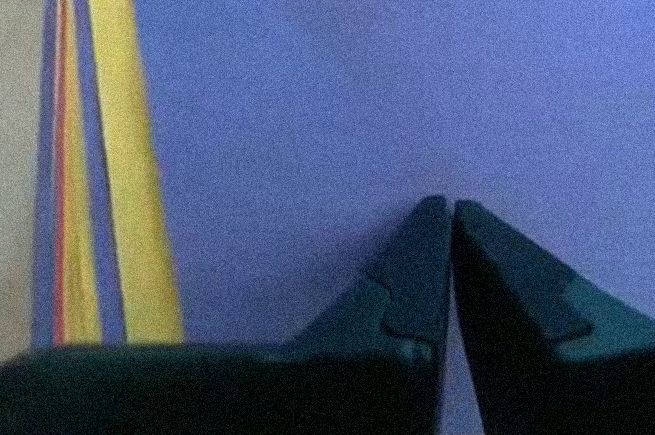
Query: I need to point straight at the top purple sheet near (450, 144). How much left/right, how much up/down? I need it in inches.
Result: Left 0.0in; up 0.7in.
